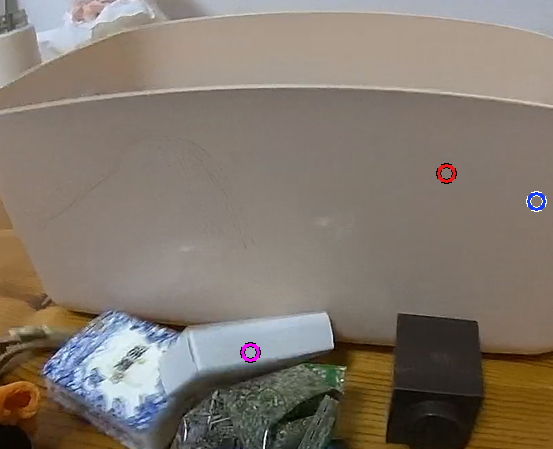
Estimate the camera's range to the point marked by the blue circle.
0.152 metres
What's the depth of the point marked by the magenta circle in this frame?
0.172 metres
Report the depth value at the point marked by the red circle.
0.153 metres
